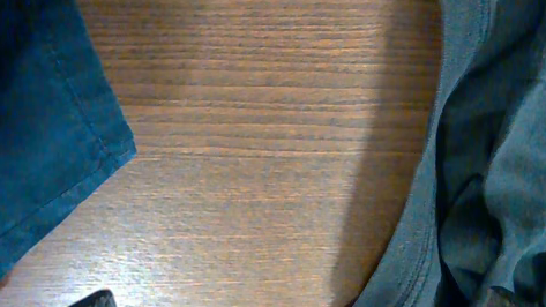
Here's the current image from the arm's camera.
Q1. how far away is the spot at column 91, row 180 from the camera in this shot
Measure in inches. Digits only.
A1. 5.9

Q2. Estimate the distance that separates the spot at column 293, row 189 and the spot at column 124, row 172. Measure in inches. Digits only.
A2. 3.4

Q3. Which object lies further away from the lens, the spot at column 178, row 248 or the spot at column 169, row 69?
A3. spot at column 178, row 248

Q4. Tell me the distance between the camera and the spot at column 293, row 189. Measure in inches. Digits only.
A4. 7.6

